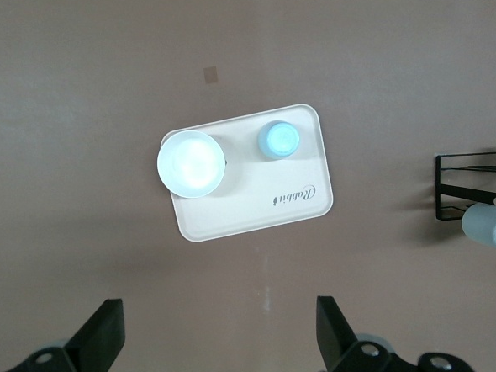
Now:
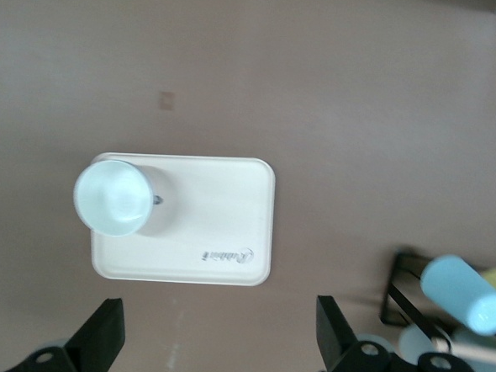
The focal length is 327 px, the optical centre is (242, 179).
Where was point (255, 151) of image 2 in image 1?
[296, 99]
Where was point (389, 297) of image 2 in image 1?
[442, 196]
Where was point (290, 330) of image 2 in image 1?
[363, 247]
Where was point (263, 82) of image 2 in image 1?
[289, 38]
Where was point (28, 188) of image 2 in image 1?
[109, 181]
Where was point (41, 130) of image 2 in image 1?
[110, 128]
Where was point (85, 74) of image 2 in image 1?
[137, 70]
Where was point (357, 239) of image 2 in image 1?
[400, 153]
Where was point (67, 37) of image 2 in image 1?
[115, 42]
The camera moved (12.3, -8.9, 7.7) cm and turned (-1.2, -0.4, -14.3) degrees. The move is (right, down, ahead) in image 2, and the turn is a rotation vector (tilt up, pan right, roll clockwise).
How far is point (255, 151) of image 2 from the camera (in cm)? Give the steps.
In image 1: (296, 99)
Lens distortion: small
Corrected for the turn = (296, 99) rotated by (1.2, 0.4, 14.3) degrees = (318, 108)
Shift in x = 318 - 255 = 63 px
Pixels from centre = 318 - 242 = 76 px
Depth = (focal length * move right - pixels from centre * move ahead) / shift = (327 * 12.3 - 76 * 7.7) / 63 = (4022.1 - 585.2) / 63 = 3436.9 / 63 = 54.6 cm
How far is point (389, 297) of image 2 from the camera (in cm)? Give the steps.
In image 1: (442, 196)
Lens distortion: small
Corrected for the turn = (442, 196) rotated by (1.2, 0.4, 14.3) degrees = (435, 238)
Shift in y = 238 - 297 = -59 px
Pixels from centre = 238 - 179 = 59 px
Depth = (focal length * move down - pixels from centre * move ahead) / shift = (327 * (-8.9) - 59 * 7.7) / (-59) = (-2910.3 - 454.3) / (-59) = -3364.6 / (-59) = 57.0 cm
